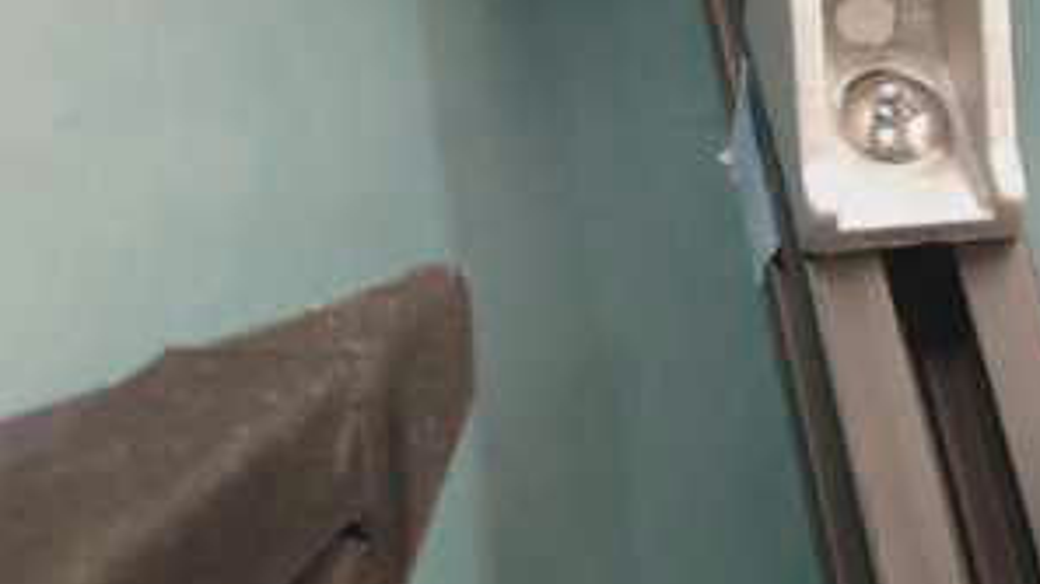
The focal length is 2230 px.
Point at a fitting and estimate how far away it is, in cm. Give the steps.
Location: (891, 57)
Opposite edges: (751, 21), (1010, 8)
Size in the image = √((1010 − 751)² + (21 − 8)²) = 259 px
True size ≈ 2.2 cm
Depth = focal length × true size ÷ size in the image = 2230 × 2.2 ÷ 259 = 18.9 cm
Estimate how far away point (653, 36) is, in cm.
24.9
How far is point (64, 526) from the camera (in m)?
0.111
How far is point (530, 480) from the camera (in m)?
0.211
